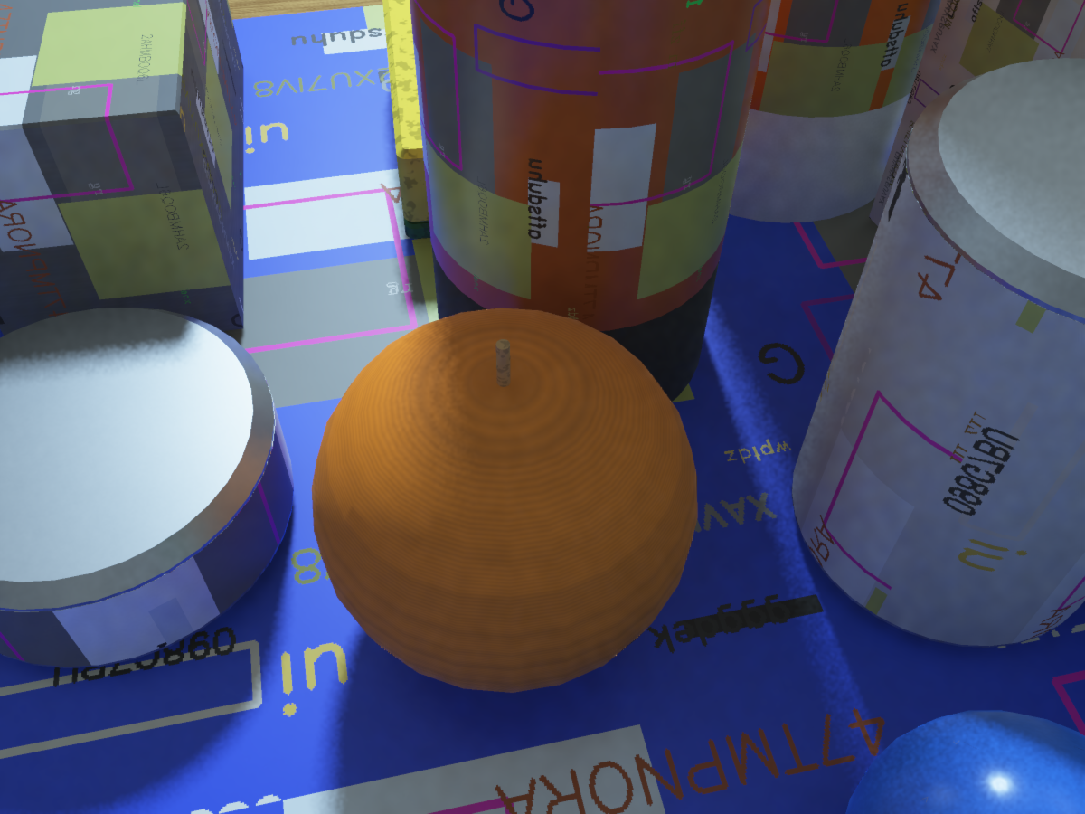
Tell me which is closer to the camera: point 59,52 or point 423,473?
point 423,473

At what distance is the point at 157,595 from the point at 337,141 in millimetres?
191

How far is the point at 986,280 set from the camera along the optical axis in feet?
0.548

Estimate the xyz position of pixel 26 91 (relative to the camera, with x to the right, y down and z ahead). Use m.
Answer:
(-0.122, -0.075, 0.246)

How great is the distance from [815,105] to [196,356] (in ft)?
0.607

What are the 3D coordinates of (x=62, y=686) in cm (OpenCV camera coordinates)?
(-10.7, 6.2, 23.1)

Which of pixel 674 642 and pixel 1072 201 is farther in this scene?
pixel 674 642

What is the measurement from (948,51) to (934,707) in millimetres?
172

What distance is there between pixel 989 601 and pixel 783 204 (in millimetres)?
152

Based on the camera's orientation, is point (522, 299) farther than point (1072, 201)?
Yes

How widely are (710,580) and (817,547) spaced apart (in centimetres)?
2.7

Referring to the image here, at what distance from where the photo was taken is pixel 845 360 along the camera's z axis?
21.7cm

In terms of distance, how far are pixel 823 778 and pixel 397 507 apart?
111 millimetres

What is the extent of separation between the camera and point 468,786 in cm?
21.8

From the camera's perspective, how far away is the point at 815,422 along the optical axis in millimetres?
242

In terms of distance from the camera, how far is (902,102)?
312 mm

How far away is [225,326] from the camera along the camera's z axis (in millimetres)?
297

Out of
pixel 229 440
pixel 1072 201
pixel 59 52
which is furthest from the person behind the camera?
pixel 59 52

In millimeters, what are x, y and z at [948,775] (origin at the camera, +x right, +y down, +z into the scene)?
(67, 61, 170)

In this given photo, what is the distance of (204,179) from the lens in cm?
26.6

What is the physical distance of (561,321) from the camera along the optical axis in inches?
8.26

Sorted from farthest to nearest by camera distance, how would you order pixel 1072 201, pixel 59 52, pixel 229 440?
pixel 59 52 → pixel 229 440 → pixel 1072 201

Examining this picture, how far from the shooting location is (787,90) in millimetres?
297
